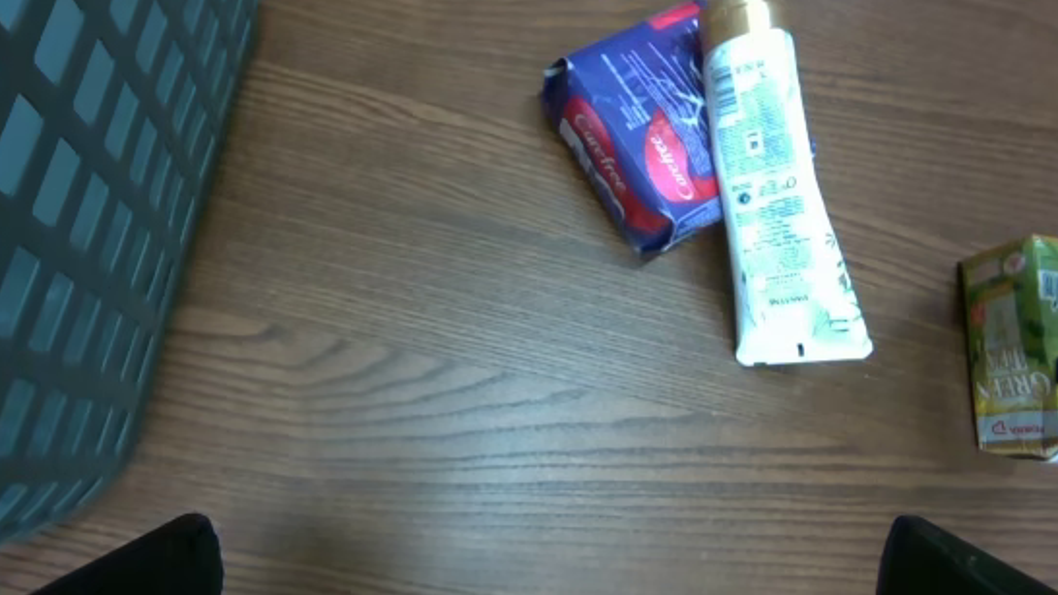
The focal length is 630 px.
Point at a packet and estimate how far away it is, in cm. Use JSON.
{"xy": [1026, 285], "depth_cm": 38.6}
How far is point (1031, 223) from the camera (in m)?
0.464
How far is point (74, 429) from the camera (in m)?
0.251
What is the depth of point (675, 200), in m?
0.354
